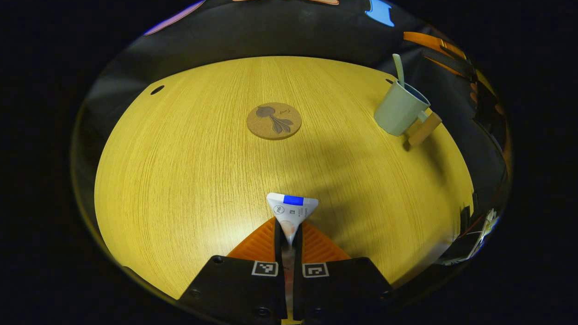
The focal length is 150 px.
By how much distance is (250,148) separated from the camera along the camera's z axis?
190 millimetres

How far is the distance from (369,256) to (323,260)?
0.10 metres

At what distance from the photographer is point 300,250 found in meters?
0.09

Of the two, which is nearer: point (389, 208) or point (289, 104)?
point (389, 208)

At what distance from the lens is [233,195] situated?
0.16m

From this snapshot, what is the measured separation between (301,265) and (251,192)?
0.354ft

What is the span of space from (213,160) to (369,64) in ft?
2.37

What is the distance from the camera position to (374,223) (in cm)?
14.7

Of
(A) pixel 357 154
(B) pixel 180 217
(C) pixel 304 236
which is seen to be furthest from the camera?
(A) pixel 357 154

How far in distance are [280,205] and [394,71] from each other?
839mm

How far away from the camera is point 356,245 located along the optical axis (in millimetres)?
133

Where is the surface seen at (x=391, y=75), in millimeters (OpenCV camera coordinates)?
(479, -472, 453)

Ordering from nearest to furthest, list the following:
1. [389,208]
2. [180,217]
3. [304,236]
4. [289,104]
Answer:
[304,236]
[180,217]
[389,208]
[289,104]

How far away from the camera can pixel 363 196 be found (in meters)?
0.16

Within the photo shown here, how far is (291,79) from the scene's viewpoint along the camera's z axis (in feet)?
0.96

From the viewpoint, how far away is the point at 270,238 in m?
0.10

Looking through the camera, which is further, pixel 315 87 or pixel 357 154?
pixel 315 87

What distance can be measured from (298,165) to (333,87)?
9.60 inches

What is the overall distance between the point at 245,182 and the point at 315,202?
0.09 m

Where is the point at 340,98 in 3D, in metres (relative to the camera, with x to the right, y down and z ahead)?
(0.105, -0.150, 0.265)

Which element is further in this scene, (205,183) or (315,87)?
(315,87)

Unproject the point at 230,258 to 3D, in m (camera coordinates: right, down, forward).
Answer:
(-0.036, 0.066, 0.068)

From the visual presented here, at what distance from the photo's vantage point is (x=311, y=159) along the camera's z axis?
0.19m
